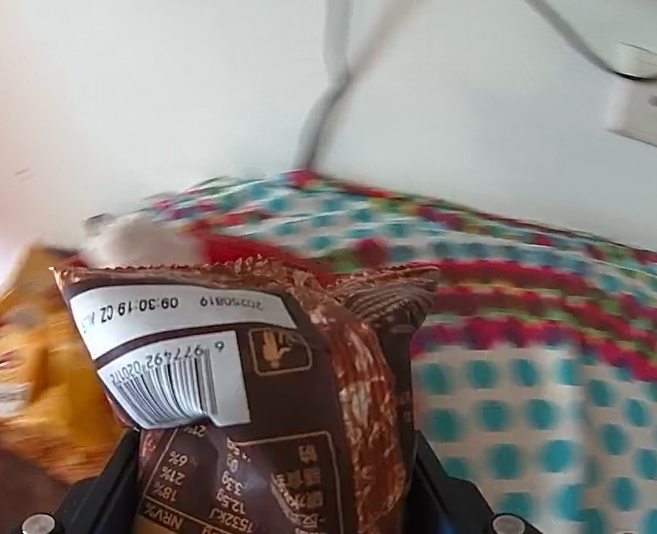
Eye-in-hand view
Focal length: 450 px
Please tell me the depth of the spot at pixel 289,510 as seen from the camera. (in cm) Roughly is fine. 8 cm
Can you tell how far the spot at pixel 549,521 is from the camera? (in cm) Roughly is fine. 20 cm
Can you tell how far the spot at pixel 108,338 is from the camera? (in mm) 85 mm
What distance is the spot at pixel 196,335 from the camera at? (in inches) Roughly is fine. 3 in
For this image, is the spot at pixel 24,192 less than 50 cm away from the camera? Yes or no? No
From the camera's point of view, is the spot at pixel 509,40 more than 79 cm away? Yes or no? No
